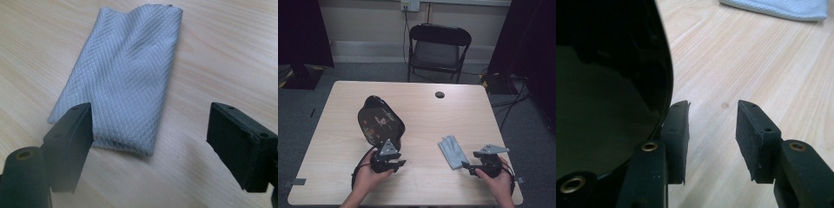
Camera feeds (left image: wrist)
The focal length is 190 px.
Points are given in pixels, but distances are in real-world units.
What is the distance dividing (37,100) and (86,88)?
0.134ft

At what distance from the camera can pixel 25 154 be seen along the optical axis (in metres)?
0.06

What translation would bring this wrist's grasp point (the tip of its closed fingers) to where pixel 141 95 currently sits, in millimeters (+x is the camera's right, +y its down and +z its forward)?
(-4, -12, 20)

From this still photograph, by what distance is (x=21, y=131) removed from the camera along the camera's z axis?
0.428 feet

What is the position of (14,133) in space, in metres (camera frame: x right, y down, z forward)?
(-0.088, 0.021, 0.130)

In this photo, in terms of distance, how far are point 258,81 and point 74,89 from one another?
0.14 metres

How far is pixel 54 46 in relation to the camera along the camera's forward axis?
170mm

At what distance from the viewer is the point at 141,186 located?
0.11 metres

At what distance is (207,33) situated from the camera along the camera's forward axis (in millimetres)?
173

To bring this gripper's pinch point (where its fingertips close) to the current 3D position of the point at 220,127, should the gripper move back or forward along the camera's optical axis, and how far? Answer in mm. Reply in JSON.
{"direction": "back", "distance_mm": 25}

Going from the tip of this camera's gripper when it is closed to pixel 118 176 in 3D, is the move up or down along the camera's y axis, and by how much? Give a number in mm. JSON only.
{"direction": "down", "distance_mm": 38}

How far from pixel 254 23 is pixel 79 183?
0.657ft

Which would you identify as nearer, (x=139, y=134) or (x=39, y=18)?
(x=139, y=134)

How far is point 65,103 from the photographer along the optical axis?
13.3cm

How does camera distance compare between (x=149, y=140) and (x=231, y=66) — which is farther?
(x=231, y=66)

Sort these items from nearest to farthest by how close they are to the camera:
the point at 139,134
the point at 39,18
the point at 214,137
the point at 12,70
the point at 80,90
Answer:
the point at 214,137, the point at 139,134, the point at 80,90, the point at 12,70, the point at 39,18

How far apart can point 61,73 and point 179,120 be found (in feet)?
0.34

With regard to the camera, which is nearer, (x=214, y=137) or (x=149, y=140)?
(x=214, y=137)

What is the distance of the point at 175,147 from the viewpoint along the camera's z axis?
12.3 centimetres

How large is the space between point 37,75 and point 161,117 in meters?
0.11

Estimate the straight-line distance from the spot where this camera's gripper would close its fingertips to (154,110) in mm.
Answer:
13

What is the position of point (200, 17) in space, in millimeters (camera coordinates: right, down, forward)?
(59, -84, 184)

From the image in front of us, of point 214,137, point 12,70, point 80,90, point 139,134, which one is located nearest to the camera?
point 214,137

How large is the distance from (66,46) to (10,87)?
0.06 metres

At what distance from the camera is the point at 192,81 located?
14.8 cm

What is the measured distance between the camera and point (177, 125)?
131mm

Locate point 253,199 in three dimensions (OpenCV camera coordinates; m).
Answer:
(0.065, 0.054, 0.108)
